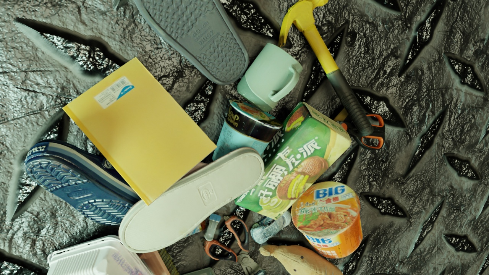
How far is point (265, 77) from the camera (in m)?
0.60
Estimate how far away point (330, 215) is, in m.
0.73
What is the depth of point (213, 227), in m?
0.72
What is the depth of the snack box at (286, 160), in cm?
69.7
